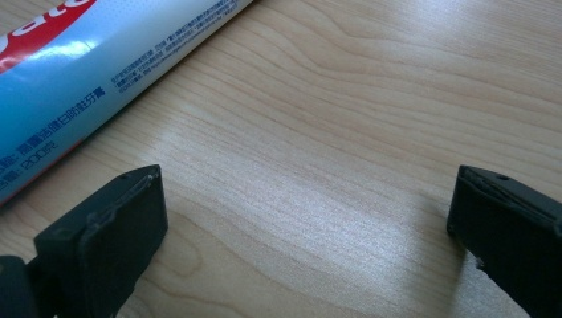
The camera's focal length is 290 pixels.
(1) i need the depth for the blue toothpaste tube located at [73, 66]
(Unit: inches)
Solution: 3.6 in
